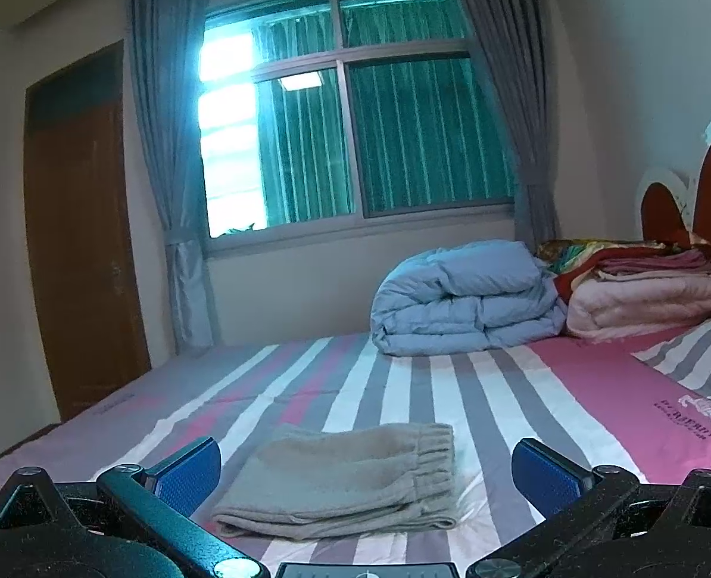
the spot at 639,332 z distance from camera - 1.046 m.
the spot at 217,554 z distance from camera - 0.058 m.
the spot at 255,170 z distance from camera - 2.244 m.
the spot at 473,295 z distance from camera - 1.201 m.
